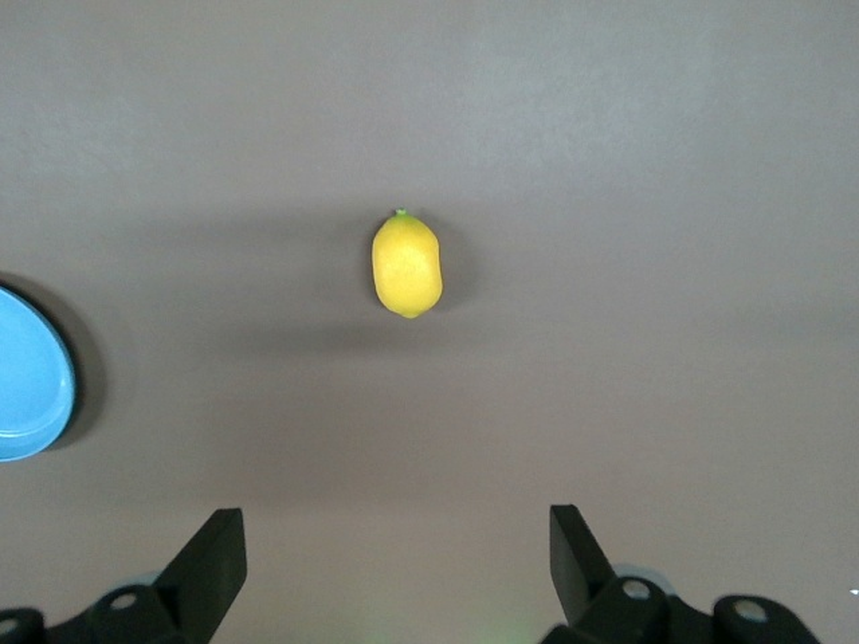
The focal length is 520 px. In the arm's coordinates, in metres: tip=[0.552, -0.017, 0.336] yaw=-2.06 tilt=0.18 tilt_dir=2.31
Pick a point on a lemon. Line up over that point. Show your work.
Lemon: pixel (407, 264)
Where the gripper would land: (437, 298)
Error right in the picture ≈ -0.023 m
Error up in the picture ≈ 0.031 m
Picture right, in the arm's axes = (cos(yaw), sin(yaw)) = (cos(-2.06), sin(-2.06)) = (-0.470, -0.883)
Picture up, in the arm's axes = (-sin(yaw), cos(yaw)) = (0.883, -0.470)
Move = error right × picture right + error up × picture up = -0.023 × (-0.470, -0.883) + 0.031 × (0.883, -0.470) = (0.038, 0.006) m
Goal = tip + move = (0.552, -0.017) + (0.038, 0.006) = (0.590, -0.011) m
Length of the move = √(0.038² + 0.006²) = 0.038 m
Lined up to begin with (within 0.02 m)? 0.038 ≥ 0.02, so no
